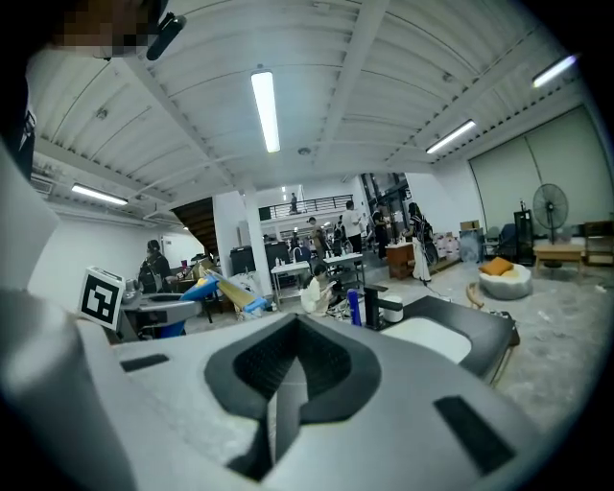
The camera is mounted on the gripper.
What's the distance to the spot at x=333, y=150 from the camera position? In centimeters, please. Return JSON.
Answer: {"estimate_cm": 255.0}
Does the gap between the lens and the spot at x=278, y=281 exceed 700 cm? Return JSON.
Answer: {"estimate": false}
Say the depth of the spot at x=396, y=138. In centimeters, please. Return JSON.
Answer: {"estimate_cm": 218.2}
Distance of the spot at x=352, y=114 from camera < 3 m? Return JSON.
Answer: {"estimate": true}
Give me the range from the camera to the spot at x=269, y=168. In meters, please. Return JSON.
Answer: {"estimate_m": 2.837}
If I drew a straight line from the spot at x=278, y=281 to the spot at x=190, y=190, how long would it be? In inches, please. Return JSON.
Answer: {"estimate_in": 110.0}
